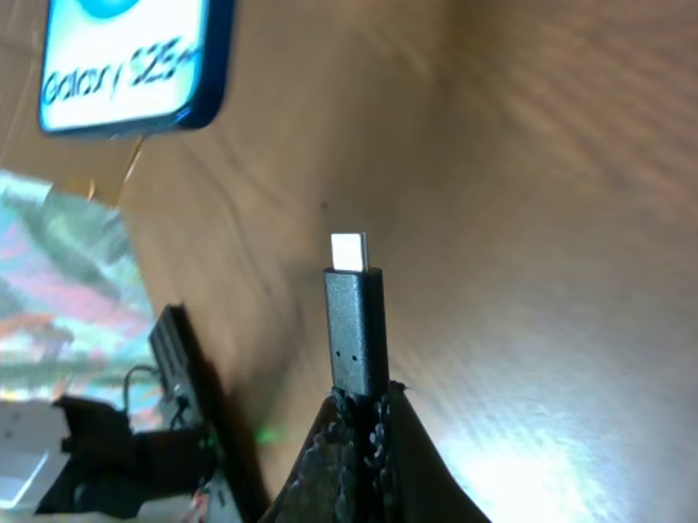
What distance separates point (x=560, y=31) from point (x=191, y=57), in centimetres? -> About 29.5 cm.
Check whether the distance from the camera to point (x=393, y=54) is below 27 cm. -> no
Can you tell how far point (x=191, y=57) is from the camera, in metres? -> Looks like 0.099 m.
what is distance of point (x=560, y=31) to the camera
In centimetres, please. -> It's roughly 31.0 cm from the lens.
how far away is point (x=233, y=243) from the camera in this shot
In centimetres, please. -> It's about 54.5 cm away.
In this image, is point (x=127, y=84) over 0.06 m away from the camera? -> yes
